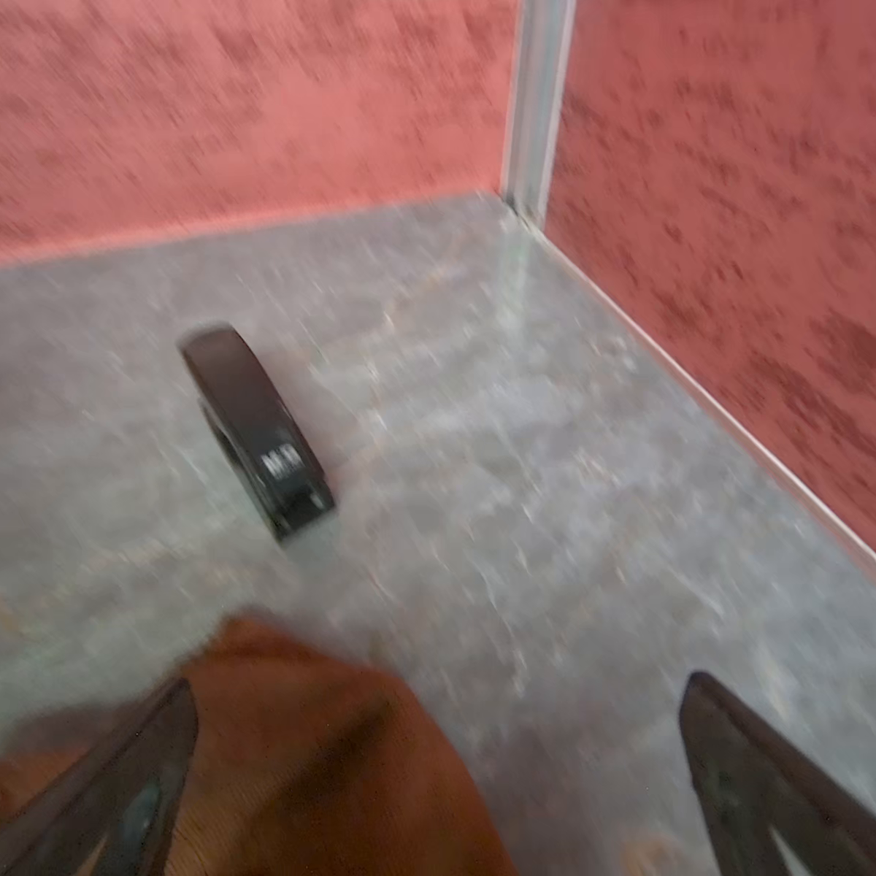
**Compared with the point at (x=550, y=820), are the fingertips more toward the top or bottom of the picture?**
top

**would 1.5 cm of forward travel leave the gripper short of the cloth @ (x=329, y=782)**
yes

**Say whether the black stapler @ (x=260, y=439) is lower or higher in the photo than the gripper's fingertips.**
higher

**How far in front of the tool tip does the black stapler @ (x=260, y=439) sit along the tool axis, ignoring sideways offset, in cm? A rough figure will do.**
about 12 cm

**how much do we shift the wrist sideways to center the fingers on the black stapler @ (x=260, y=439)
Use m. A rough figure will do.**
0.07 m to the left

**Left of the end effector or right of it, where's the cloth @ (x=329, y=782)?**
left

